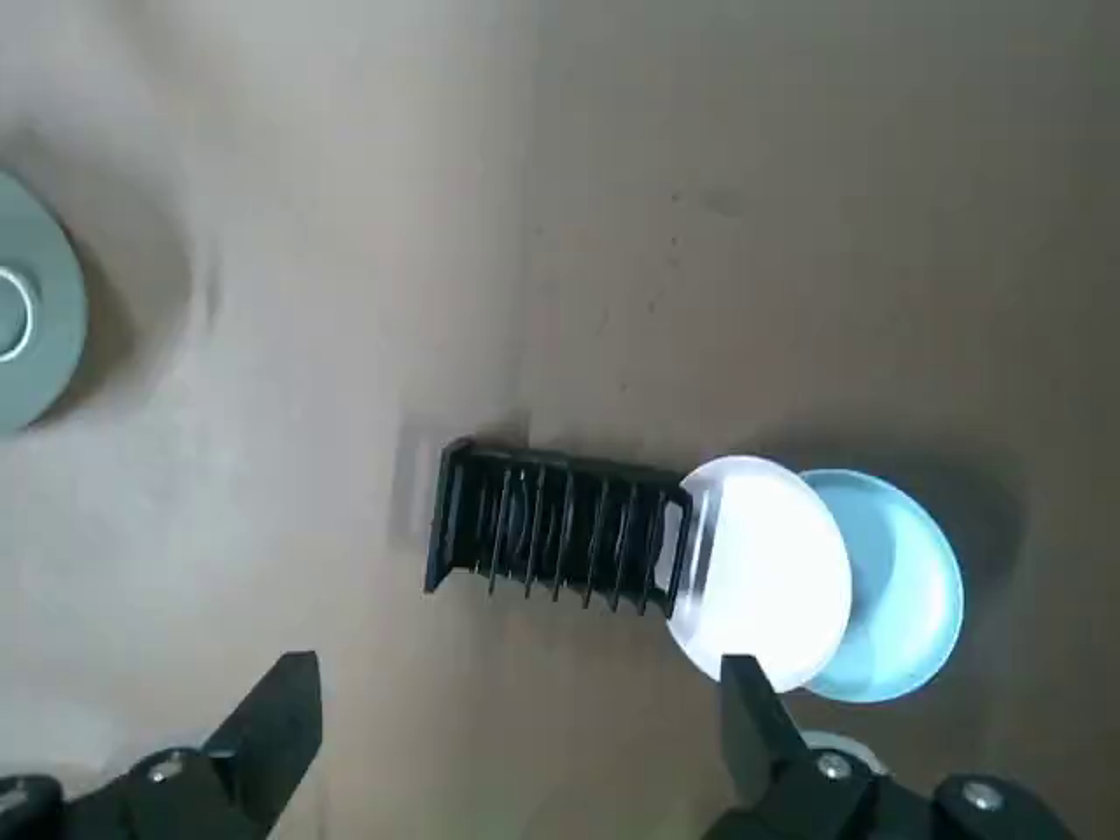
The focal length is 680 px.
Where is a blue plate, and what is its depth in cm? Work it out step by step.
Position in the image: (888, 608)
Endpoints: (882, 481), (885, 701)
Span in pixels = sqrt((885 - 882)**2 + (701 - 481)**2) = 220 px
Physical span ~ 17.0 cm
Distance = focal length * physical span / span in pixels = 680 * 17.0 / 220 = 52.5 cm
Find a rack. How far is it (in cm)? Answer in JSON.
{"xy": [555, 527], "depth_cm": 58.9}
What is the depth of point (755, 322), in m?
0.60
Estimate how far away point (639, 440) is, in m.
0.61
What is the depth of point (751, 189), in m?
0.59
